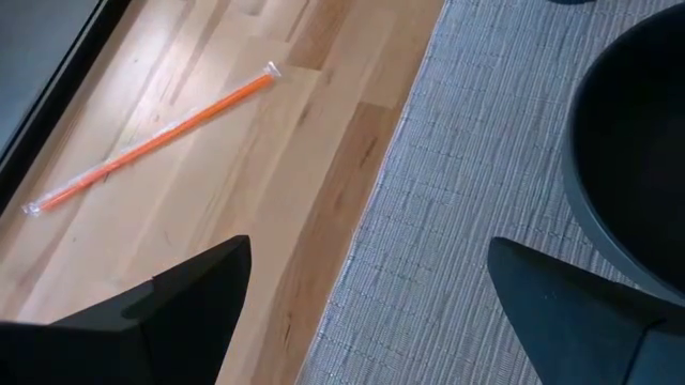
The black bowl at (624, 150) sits 7.0 inches from the gripper's fingertips.
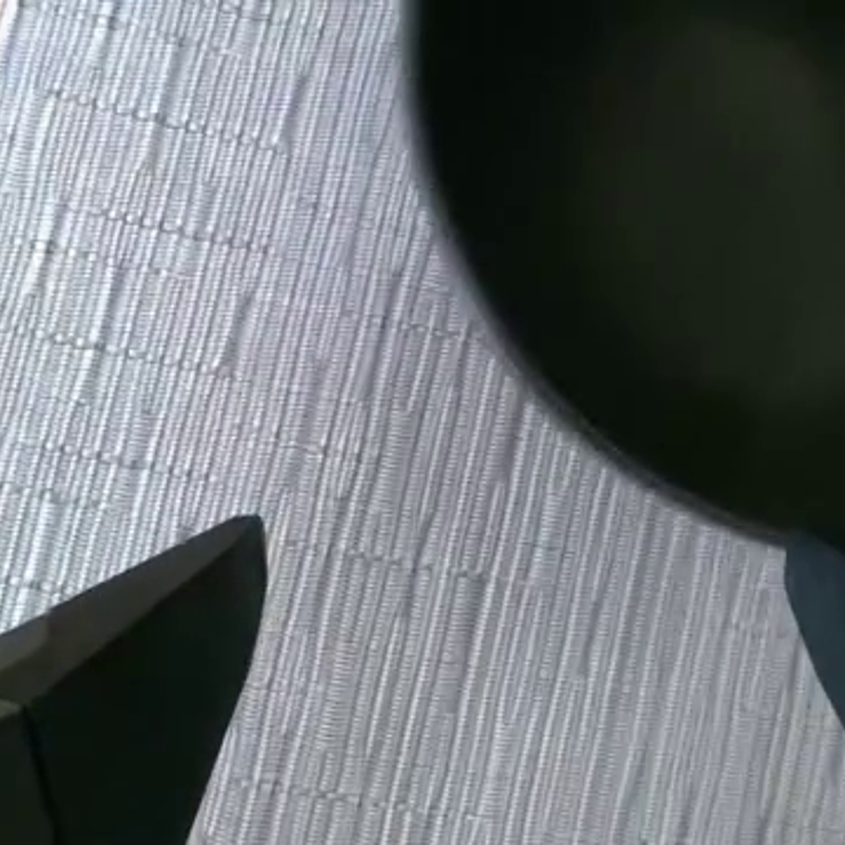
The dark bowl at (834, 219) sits 4.8 inches from the gripper's fingertips.
